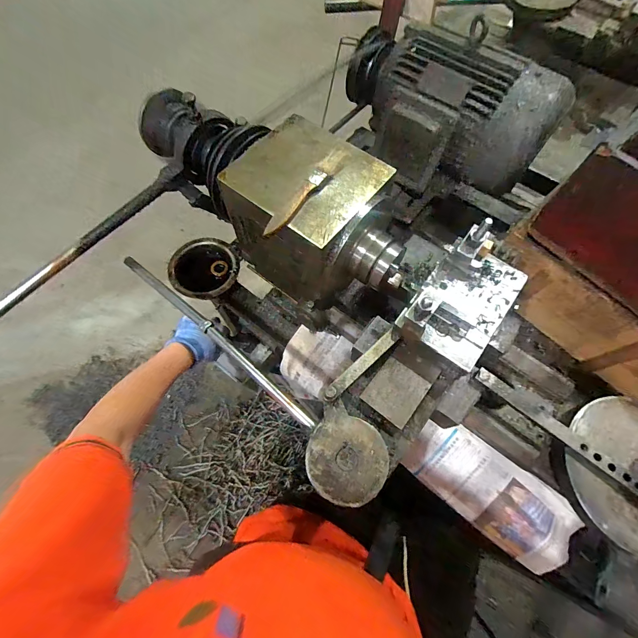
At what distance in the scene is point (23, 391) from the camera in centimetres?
122.9

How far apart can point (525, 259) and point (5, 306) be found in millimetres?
796

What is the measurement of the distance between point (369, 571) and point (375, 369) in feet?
0.921

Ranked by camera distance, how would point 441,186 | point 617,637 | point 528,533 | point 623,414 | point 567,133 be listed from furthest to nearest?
1. point 617,637
2. point 567,133
3. point 441,186
4. point 528,533
5. point 623,414

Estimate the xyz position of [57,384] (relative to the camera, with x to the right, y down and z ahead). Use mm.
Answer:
(-1049, 264, 1320)

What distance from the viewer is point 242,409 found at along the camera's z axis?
1.274 metres

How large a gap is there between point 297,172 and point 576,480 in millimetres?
529

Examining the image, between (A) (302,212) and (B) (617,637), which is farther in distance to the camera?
(B) (617,637)

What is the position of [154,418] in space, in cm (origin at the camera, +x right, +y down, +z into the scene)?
(-59.8, 36.3, 119.8)

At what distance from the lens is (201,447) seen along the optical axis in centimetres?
122.6

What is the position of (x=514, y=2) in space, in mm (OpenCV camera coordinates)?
(541, -877, 914)

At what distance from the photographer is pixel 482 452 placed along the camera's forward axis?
53.0 centimetres

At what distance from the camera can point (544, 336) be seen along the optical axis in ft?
2.096

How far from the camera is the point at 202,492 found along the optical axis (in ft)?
3.803

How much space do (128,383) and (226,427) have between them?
890mm

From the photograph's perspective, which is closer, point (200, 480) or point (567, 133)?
point (567, 133)

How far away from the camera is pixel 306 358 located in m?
0.621

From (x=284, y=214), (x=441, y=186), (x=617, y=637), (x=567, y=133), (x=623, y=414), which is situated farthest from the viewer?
(x=617, y=637)

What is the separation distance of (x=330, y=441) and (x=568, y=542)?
0.418m

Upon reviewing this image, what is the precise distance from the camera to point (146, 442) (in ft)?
3.743

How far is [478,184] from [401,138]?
17.0 centimetres

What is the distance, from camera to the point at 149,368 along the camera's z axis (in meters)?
0.454

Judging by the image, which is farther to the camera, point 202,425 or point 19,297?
point 202,425
